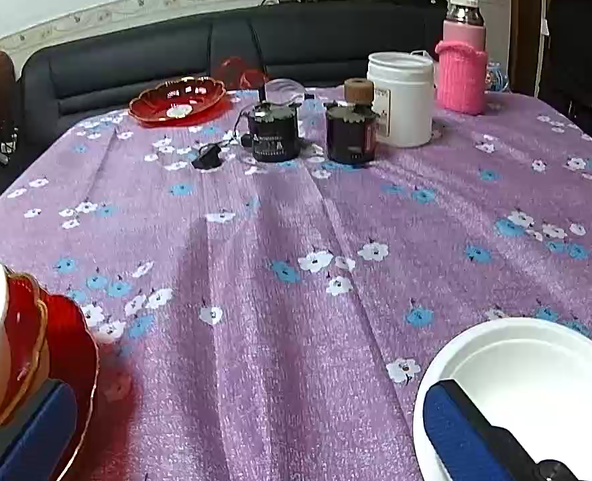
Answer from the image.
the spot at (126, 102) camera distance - 140.0 cm
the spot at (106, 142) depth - 57.0 cm
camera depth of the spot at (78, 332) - 20.5 cm
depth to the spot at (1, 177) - 111.4 cm
